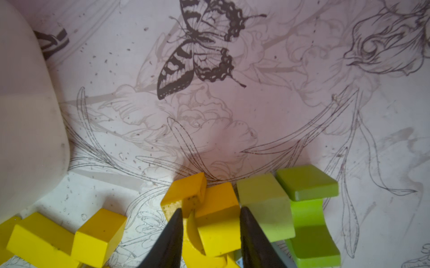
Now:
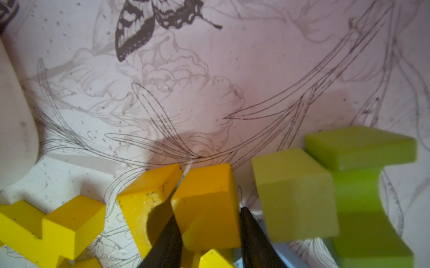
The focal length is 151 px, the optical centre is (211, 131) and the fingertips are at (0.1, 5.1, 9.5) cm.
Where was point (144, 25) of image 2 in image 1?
[184, 75]
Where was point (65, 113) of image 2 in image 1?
[99, 135]
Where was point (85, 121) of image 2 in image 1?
[118, 144]
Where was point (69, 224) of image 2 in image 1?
[100, 236]
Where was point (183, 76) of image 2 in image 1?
[212, 117]
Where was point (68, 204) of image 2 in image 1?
[95, 217]
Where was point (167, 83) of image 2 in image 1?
[198, 121]
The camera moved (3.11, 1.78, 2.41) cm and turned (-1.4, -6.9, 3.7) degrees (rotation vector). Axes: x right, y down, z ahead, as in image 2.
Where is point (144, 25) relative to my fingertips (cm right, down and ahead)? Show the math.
Match in image 1: (184, 75)
Lens distortion: small
Corrected for the turn = (184, 75) rotated by (1.4, 6.9, -3.7) degrees = (199, 73)
Parallax in x = 199 − 144 = 55 px
Pixels from centre = 199 − 211 = -12 px
Depth = (focal length × move right − pixels from centre × move ahead) / parallax = (151 × 3.11 − (-12) × 2.41) / 55 = (469.61 − (-28.92)) / 55 = 498.53 / 55 = 9.1 cm
Right of the camera ≈ -4.0 cm
Down from the camera ≈ -5.9 cm
Offset = (right, down, depth) − fingertips = (-4.0, -5.9, 9.1) − (0.1, 5.1, 9.5) = (-4.1, -11.0, -0.4) cm
Would the fingertips close on that exact spot? no
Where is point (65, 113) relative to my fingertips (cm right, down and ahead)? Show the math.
Match in image 1: (99, 135)
Lens distortion: small
Corrected for the turn = (99, 135) rotated by (1.4, 6.9, -3.7) degrees = (125, 137)
Parallax in x = 125 − 65 = 60 px
Pixels from centre = 125 − 211 = -86 px
Depth = (focal length × move right − pixels from centre × move ahead) / parallax = (151 × 3.11 − (-86) × 2.41) / 60 = (469.61 − (-207.26)) / 60 = 676.87 / 60 = 11.3 cm
Right of the camera = (x − centre x) × depth / focal length = (65 − 211) × 11.3 / 151 = -10.9 cm
Down from the camera = (y − centre y) × depth / focal length = (113 − 131) × 11.3 / 151 = -1.3 cm
Offset = (right, down, depth) − fingertips = (-10.9, -1.3, 11.3) − (0.1, 5.1, 9.5) = (-11.0, -6.4, 1.8) cm
Would the fingertips close on that exact spot? no
